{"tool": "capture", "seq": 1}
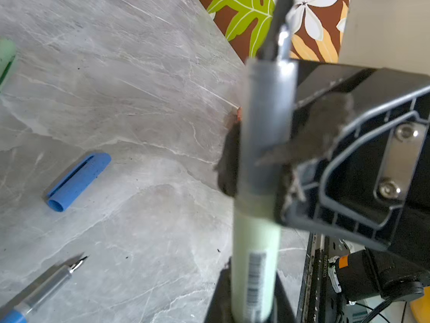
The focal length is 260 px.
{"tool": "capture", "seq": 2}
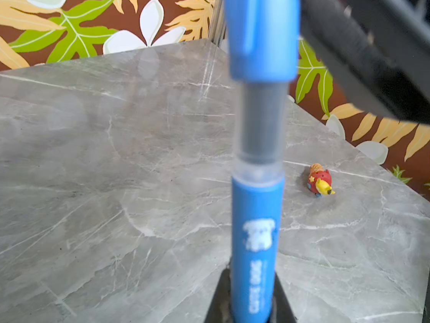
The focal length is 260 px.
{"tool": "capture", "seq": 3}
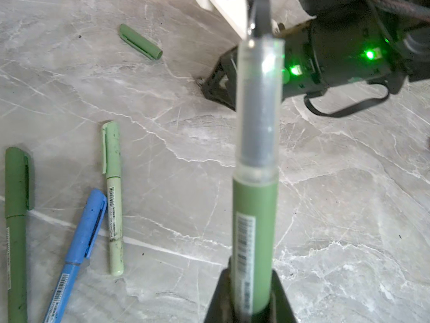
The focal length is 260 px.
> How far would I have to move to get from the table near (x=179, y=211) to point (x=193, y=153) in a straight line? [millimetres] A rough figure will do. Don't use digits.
Sixty-four millimetres.
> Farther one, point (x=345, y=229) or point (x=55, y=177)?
Point (x=345, y=229).
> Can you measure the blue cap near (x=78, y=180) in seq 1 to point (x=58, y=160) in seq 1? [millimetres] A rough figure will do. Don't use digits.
Twenty-five millimetres.
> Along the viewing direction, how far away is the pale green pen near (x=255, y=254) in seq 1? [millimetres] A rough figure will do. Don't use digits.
Sixty-two millimetres.
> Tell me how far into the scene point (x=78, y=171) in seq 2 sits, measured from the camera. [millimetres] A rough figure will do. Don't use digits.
Three hundred seventy-six millimetres.
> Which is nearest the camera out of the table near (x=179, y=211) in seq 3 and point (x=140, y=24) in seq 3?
The table near (x=179, y=211) in seq 3.
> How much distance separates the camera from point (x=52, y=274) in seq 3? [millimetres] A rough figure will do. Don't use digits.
Two hundred thirty-seven millimetres.
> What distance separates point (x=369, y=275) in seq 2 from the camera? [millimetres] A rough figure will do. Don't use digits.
Three hundred sixty-three millimetres.
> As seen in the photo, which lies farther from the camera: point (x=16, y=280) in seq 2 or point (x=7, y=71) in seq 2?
Point (x=7, y=71) in seq 2.
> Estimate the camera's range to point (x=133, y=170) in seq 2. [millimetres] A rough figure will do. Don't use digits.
Three hundred ninety-six millimetres.
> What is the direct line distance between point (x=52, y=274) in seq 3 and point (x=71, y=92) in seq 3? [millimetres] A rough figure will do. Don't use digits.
One hundred sixty-five millimetres.
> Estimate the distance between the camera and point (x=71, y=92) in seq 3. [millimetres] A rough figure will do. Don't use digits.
Two hundred ninety-two millimetres.
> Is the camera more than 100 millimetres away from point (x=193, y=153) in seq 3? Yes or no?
Yes.
